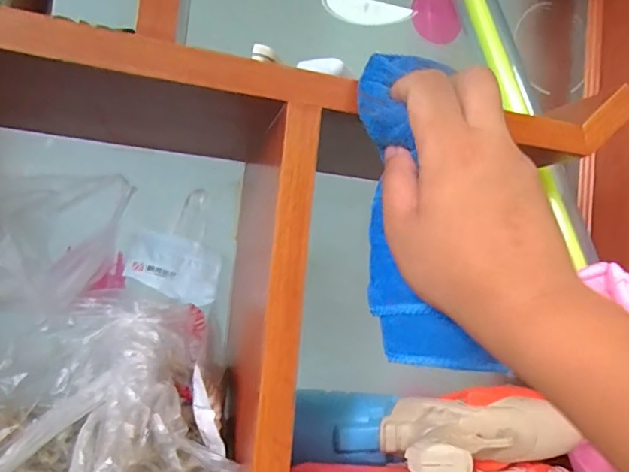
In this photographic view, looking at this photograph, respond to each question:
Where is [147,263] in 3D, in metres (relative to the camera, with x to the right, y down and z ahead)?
(-0.147, 0.024, 0.424)

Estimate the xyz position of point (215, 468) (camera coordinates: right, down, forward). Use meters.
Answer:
(-0.066, 0.155, 0.320)

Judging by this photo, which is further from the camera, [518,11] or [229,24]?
[518,11]

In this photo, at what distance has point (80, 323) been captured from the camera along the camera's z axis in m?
0.366

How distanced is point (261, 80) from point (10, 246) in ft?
0.744

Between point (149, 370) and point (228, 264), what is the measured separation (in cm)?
15.4

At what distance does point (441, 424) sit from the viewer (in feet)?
1.389

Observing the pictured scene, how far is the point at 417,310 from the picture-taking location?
0.260 metres

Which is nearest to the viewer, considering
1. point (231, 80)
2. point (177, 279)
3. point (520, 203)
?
point (520, 203)

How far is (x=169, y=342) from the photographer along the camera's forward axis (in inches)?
14.16

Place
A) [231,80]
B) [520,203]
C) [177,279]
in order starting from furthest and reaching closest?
[177,279] → [231,80] → [520,203]

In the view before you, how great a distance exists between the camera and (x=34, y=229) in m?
0.415

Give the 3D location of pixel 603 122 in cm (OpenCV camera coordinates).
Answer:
(20.9, -8.2, 34.9)

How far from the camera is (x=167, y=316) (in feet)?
1.208

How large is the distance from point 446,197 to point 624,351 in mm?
93

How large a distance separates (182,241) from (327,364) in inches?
8.53

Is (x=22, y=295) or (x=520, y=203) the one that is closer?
(x=520, y=203)

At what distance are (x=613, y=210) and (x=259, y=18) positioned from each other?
1.505 feet

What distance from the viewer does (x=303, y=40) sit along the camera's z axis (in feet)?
1.843

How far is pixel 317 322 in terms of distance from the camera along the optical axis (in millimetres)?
537

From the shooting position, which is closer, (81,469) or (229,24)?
(81,469)

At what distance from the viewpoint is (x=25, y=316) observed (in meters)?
0.368

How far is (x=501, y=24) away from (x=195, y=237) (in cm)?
39.8
